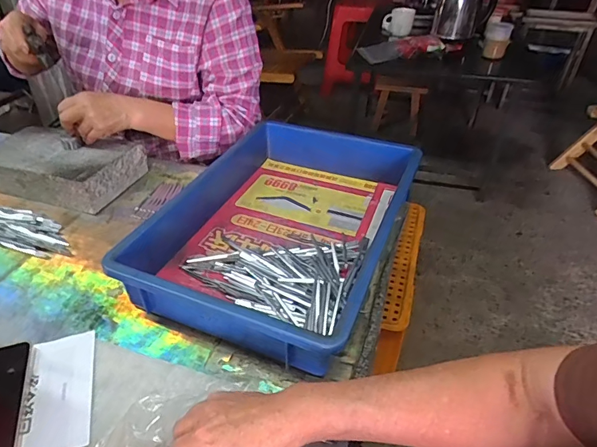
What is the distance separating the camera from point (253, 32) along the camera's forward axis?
30.32 inches

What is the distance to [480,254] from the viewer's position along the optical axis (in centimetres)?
137.6

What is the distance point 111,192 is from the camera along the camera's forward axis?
696 mm

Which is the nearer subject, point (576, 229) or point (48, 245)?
point (48, 245)

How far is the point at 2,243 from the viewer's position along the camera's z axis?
1.943 ft

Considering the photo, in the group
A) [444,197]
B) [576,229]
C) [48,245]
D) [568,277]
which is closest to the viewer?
[48,245]

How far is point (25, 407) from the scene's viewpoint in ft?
1.330

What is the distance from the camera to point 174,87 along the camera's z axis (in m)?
0.782

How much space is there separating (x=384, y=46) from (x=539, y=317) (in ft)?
2.923

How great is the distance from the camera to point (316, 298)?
1.650 feet

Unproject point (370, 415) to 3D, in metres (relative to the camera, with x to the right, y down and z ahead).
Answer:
(0.055, 0.149, 0.333)

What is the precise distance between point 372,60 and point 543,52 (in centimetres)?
115.6

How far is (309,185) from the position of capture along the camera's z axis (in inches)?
28.90

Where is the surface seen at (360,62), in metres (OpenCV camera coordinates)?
(0.196, -0.511, 1.405)

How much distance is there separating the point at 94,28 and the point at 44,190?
0.315 m

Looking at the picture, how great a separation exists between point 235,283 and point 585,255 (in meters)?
1.221

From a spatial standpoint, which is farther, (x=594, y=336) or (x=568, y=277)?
(x=568, y=277)

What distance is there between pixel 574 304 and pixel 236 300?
3.471ft

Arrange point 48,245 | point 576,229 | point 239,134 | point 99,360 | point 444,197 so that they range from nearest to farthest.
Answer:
point 99,360, point 48,245, point 239,134, point 576,229, point 444,197

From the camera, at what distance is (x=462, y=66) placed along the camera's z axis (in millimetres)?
1323

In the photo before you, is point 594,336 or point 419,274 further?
point 419,274

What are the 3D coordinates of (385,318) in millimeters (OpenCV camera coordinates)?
(173, 191, 871)

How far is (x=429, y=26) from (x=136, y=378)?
1549mm
